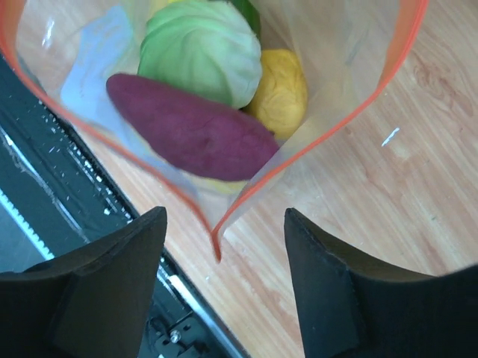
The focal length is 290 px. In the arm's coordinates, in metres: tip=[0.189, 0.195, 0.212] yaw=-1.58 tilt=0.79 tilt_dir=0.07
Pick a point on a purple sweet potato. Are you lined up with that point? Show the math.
Purple sweet potato: at (206, 138)
Where the gripper would land if lowered vertically: (243, 180)
Gap right in the picture ≈ -0.011 m
Gap up in the picture ≈ 0.040 m
Picture right, in the arm's axes = (cos(yaw), sin(yaw)) = (cos(-1.58), sin(-1.58)) = (-0.009, -1.000)
Picture up, in the arm's axes = (-sin(yaw), cos(yaw)) = (1.000, -0.009)
Move = gap right · picture right + gap up · picture up = -0.011 · (-0.009, -1.000) + 0.040 · (1.000, -0.009) = (0.040, 0.011) m
Target = tip + move = (0.189, 0.195) + (0.040, 0.011) = (0.229, 0.206) m
Distance to move = √(0.040² + 0.011²) = 0.041 m
Lined up (within 0.02 m)? 0.041 ≥ 0.02, so no
